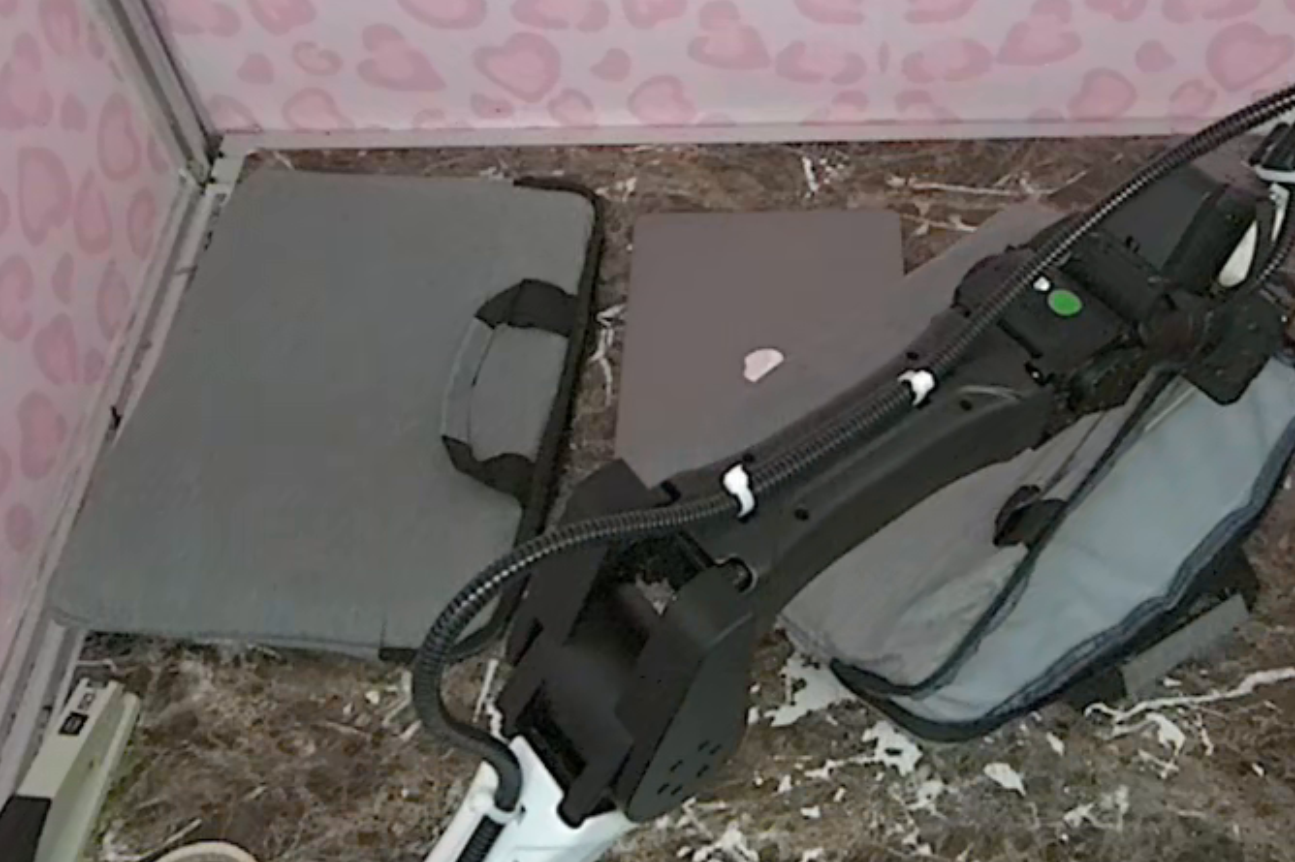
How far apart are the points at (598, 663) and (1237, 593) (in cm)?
51.2
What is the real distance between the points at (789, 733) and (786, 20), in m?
0.568
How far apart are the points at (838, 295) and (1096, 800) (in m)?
0.420
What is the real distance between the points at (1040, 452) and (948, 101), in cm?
62.8
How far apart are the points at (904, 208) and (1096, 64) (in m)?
0.210
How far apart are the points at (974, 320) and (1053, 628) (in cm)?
34.0
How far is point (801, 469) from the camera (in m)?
0.584
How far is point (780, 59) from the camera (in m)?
1.225
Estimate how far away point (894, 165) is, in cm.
121.8
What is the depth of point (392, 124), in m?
1.274
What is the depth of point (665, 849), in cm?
86.3
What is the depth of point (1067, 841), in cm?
86.5
